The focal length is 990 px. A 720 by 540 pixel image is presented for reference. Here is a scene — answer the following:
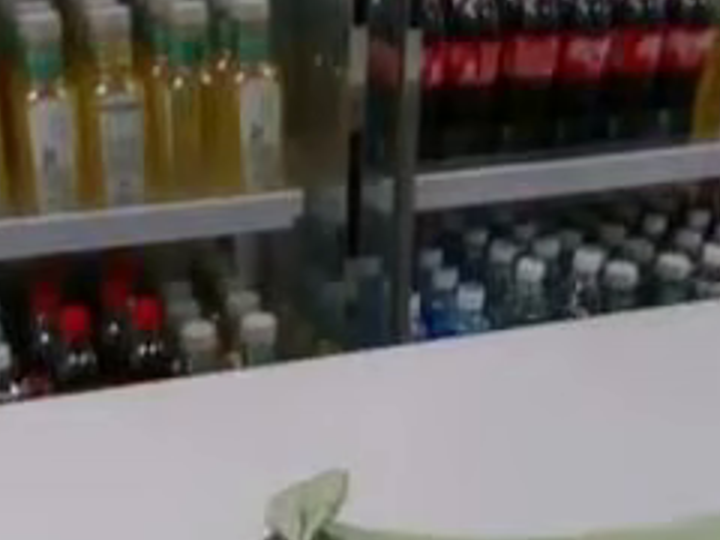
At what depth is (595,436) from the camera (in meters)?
0.479

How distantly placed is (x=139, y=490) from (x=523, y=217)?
108.8 cm

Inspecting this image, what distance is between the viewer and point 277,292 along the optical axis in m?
1.185

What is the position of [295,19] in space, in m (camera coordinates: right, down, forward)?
(-0.069, -0.255, 1.019)

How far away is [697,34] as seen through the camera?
122.2 cm

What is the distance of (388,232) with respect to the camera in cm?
101.3

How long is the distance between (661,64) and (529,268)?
0.284m

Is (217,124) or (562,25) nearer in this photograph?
(217,124)

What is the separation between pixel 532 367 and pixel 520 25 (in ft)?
2.232

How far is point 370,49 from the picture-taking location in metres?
0.965

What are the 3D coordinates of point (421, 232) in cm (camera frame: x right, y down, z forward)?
(8.0, -5.0, 137.0)

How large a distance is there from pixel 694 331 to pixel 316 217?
0.514m

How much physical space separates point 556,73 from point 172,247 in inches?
19.82

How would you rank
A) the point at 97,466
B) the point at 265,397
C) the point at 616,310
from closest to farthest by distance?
the point at 97,466 < the point at 265,397 < the point at 616,310

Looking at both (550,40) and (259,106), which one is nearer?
(259,106)

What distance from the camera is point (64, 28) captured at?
38.87 inches

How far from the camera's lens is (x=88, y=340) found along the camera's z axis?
3.338ft

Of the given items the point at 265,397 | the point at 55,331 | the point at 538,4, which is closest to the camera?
the point at 265,397

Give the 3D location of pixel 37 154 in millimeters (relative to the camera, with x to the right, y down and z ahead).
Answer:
(-317, -113, 943)

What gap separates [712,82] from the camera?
127.3cm

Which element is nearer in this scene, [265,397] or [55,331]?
[265,397]

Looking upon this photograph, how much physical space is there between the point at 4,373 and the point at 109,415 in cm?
57.0

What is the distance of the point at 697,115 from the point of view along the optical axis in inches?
50.78
